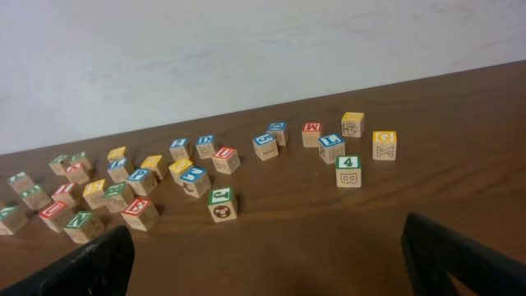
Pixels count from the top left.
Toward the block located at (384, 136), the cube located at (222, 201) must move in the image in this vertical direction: up.
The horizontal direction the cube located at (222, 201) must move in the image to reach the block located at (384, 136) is right.
